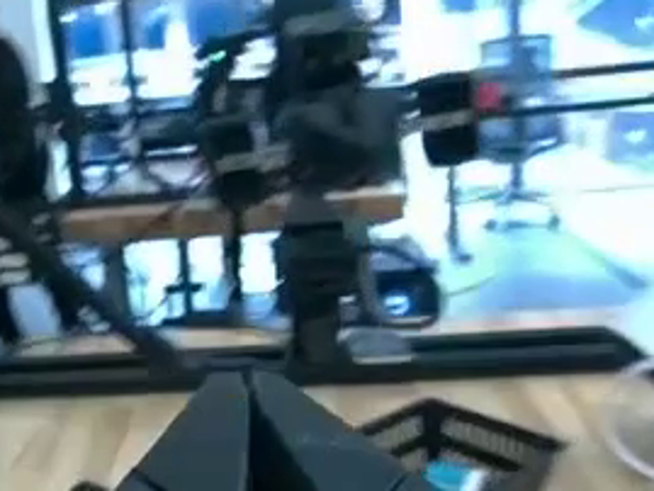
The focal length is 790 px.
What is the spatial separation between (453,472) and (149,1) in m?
3.820

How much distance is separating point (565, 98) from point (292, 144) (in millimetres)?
4250

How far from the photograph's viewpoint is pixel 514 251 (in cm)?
426.2

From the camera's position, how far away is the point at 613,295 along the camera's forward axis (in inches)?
139.10

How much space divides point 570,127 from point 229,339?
4023mm

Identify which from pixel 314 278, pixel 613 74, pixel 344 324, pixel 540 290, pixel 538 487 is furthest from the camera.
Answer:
pixel 613 74

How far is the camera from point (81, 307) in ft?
2.430

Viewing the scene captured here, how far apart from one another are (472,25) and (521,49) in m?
0.284

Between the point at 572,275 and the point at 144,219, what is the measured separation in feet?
8.359

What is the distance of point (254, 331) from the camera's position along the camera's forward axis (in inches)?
34.28

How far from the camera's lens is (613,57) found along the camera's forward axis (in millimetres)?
4501

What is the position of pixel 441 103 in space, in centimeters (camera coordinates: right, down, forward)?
(7.3, -9.5, 55.7)

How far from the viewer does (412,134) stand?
1.837 ft

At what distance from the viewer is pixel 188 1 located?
400.0 cm

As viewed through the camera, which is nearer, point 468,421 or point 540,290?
point 468,421

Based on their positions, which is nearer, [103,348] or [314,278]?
[314,278]

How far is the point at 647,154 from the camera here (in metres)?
4.580

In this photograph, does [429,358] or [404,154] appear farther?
[429,358]

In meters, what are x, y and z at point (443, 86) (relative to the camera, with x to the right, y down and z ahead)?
(0.074, -0.105, 0.554)

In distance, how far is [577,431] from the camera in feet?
2.162

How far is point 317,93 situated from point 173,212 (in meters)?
1.239

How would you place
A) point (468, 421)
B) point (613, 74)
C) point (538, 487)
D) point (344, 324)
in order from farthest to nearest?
point (613, 74) > point (344, 324) > point (468, 421) > point (538, 487)

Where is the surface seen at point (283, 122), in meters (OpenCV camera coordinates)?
(-0.031, -0.082, 0.536)
